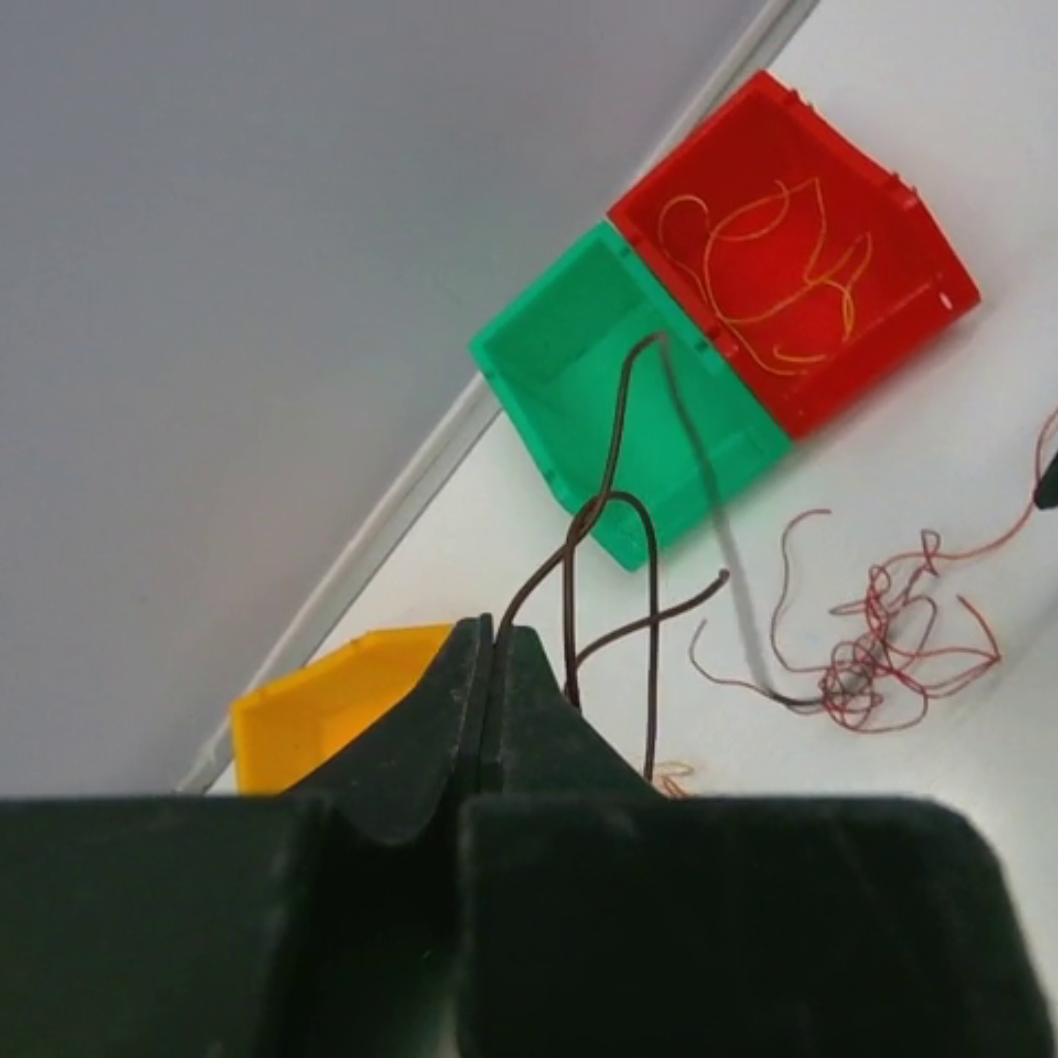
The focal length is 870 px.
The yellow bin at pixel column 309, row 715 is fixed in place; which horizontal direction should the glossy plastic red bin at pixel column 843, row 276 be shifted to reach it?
Left.
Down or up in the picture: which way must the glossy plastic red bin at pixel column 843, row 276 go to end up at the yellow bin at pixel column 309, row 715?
Down.
